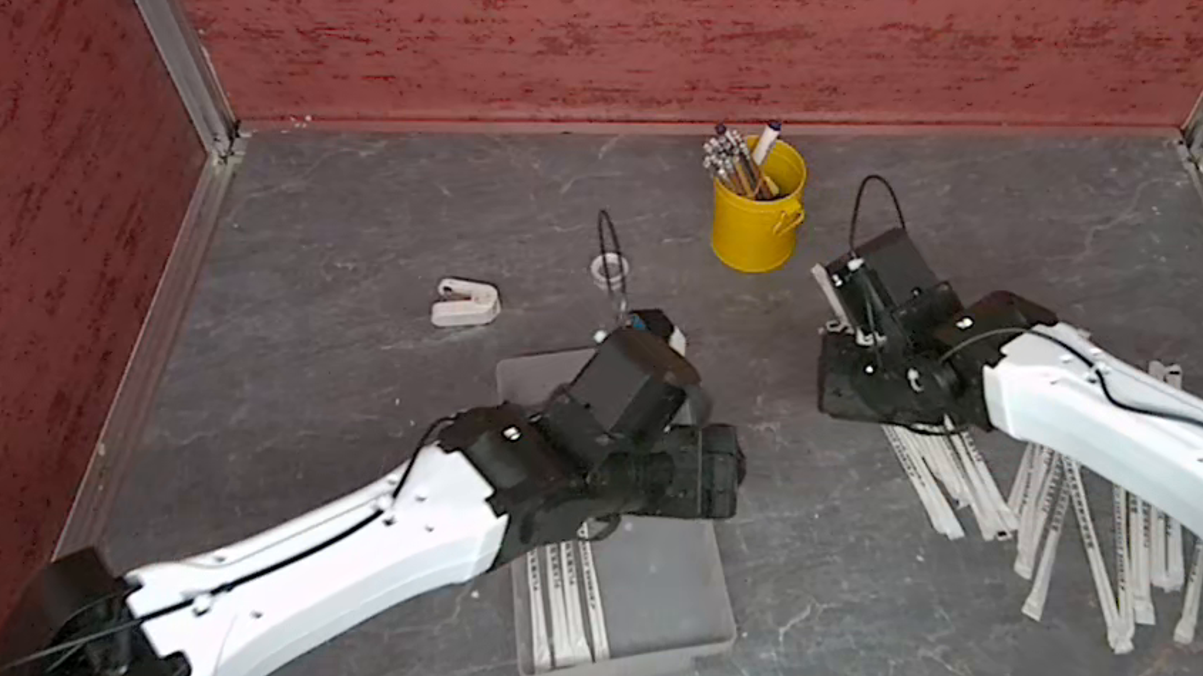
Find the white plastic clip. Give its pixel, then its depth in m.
(460, 300), 1.057 m
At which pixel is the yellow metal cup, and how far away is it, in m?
(752, 232), 1.053 m
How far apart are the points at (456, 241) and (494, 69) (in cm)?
21.8
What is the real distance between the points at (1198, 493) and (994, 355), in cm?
13.9
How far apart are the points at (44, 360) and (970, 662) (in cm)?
85.4
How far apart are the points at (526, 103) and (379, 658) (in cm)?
64.7
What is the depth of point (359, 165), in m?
1.200
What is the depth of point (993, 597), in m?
0.889
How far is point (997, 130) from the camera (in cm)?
125.7
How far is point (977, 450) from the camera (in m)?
0.968
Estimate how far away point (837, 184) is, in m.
1.191
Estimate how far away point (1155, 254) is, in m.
1.126
